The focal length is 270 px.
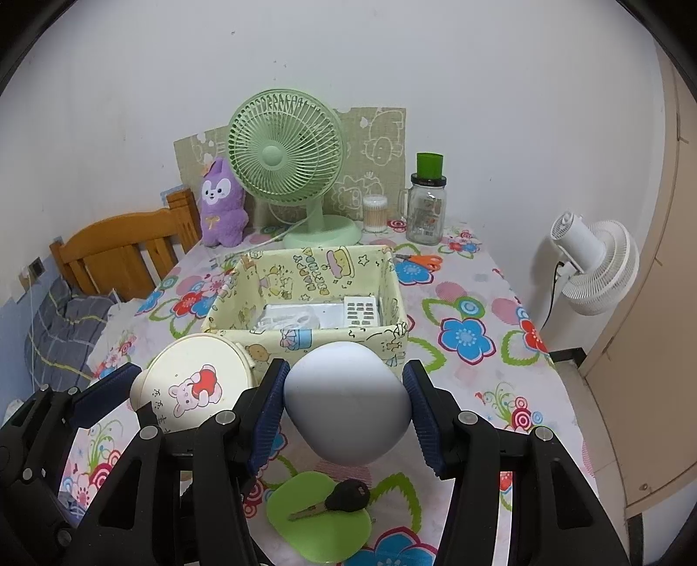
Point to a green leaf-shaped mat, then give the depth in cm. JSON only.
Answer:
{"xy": [317, 526], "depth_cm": 16.5}

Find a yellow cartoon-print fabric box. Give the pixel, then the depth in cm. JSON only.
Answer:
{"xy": [305, 337], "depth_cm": 22.4}

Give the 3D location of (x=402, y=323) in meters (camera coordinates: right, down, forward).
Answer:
(0.048, 0.022, 0.225)

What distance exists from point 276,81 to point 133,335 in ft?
1.996

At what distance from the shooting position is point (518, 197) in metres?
0.584

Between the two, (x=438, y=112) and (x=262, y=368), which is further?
(x=438, y=112)

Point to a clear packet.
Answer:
[299, 315]

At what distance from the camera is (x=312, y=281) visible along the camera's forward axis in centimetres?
36.5

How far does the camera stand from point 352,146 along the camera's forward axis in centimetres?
55.1

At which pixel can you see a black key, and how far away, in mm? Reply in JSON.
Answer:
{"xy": [343, 499], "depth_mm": 179}

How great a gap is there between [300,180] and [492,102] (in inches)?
20.01

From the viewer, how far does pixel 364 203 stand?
1.854 feet

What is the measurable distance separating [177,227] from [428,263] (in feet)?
2.175

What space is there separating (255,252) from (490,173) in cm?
59.2

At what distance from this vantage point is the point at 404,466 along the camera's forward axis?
213mm

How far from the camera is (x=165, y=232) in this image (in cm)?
64.7

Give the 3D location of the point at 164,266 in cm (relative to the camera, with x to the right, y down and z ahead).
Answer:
(-59.8, -10.4, 73.0)

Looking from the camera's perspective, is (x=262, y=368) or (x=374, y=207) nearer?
(x=262, y=368)

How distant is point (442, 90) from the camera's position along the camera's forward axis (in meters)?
0.445

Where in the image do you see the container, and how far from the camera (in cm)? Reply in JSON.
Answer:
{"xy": [196, 382], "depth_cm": 11.4}

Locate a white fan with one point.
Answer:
(597, 265)

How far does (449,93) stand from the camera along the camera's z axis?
0.447 metres
